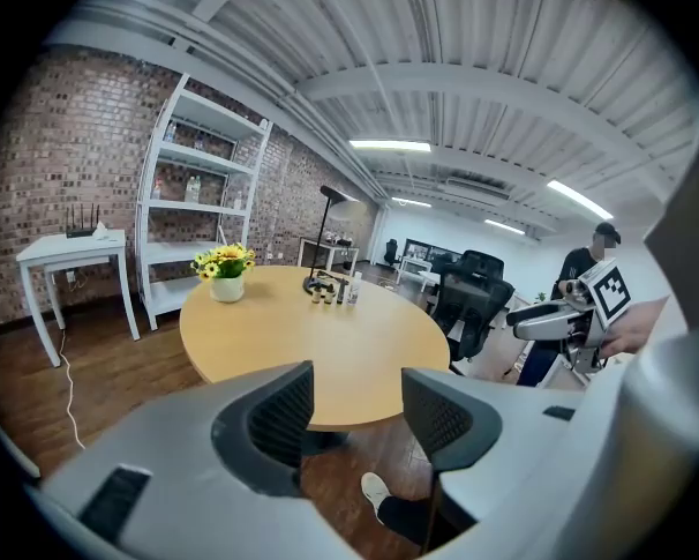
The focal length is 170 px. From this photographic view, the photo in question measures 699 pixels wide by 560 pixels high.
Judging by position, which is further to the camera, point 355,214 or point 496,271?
point 496,271

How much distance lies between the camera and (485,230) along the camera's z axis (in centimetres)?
441.1

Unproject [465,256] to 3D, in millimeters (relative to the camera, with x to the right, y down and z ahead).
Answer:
(848, -170, 1128)

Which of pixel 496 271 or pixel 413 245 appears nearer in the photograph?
pixel 496 271

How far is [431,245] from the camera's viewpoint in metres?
5.025

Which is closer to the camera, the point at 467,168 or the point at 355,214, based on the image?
the point at 355,214

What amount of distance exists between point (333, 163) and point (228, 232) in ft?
8.440

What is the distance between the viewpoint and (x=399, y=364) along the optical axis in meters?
0.430

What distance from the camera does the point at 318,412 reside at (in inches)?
10.12

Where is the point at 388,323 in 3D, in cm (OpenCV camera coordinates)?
(14.8, 16.9, 65.0)

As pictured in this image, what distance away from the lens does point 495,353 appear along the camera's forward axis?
197.9 centimetres

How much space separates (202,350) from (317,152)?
357.5 cm

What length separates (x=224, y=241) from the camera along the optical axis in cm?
183.5

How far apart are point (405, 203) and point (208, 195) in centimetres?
517.9

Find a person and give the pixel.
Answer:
(577, 264)

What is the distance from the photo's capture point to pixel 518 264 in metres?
4.085

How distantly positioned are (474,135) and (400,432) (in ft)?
12.066

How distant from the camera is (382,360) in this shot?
433 millimetres
